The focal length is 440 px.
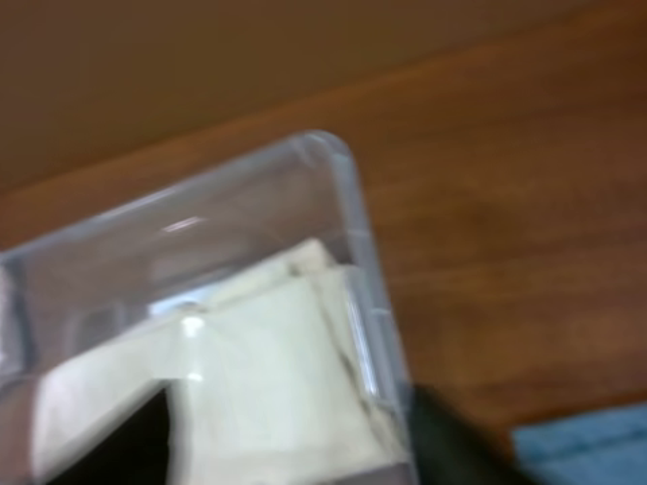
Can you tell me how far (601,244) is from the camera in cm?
35.1

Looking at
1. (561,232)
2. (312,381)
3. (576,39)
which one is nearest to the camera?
(312,381)

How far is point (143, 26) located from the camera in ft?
1.270

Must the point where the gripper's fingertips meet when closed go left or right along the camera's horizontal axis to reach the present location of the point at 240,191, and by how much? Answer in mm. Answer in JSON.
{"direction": "left", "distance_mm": 63}

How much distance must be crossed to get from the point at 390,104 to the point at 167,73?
0.235 meters

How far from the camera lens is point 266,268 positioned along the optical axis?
1.240 feet

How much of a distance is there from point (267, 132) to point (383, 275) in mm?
224

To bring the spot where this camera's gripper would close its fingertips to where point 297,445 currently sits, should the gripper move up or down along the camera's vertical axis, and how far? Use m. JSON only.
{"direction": "down", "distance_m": 0.111}

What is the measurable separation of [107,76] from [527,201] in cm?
42.5

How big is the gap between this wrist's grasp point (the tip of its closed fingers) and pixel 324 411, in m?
0.235

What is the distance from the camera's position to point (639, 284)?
33.3cm

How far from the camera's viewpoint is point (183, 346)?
1.236ft

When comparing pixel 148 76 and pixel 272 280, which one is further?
pixel 148 76

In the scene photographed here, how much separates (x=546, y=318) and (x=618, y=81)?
226 millimetres

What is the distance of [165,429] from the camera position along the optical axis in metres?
0.072

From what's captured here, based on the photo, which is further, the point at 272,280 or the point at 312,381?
the point at 272,280

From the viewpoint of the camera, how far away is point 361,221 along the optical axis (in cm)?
27.8

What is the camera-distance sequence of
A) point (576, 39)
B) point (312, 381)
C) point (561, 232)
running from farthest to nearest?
point (576, 39), point (561, 232), point (312, 381)

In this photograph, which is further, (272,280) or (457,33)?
(457,33)

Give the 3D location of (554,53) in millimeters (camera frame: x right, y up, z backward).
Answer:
(222, 182, -428)

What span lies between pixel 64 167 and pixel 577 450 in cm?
63.4

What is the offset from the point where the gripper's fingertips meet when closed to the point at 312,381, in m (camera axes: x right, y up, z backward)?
(-0.004, -0.069, -0.228)

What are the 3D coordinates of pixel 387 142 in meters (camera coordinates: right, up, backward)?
(0.065, 0.103, -0.451)

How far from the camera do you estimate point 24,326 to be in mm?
431

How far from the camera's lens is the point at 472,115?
43.0 centimetres

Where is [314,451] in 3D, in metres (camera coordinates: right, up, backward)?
(-0.006, -0.148, -0.307)

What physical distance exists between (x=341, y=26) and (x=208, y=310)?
0.294 meters
